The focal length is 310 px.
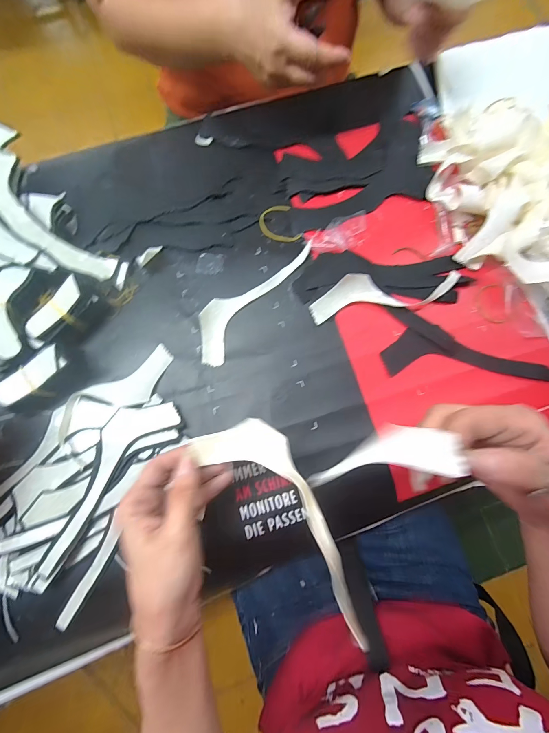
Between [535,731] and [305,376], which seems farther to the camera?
[305,376]

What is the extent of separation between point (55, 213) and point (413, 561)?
0.608 meters

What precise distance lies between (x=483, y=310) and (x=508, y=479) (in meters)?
0.250

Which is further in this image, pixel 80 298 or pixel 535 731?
pixel 80 298

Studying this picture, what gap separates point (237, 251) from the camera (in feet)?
1.215

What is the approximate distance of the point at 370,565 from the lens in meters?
0.399

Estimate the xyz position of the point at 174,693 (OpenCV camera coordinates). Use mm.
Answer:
(-74, 241, 229)

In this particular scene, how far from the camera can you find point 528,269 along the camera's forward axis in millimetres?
336

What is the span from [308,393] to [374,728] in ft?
0.846

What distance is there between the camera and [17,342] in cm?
31.1

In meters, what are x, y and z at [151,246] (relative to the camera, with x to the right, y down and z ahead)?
(-0.145, -0.142, 0.365)

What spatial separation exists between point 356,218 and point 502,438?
0.292m

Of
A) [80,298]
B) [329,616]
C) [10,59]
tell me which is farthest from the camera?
[10,59]

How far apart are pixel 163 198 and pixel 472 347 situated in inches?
15.76

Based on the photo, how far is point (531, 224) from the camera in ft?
1.157

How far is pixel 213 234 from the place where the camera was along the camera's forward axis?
373 mm

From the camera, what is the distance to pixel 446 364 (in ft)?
1.134

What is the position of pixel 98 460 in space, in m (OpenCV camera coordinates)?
(-0.176, 0.094, 0.310)

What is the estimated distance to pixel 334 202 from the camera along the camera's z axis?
379mm

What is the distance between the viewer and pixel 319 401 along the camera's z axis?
338 mm

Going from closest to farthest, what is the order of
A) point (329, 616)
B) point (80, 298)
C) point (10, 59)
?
point (80, 298), point (329, 616), point (10, 59)

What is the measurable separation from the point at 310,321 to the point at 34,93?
6.439 feet

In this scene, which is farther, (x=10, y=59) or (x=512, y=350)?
(x=10, y=59)
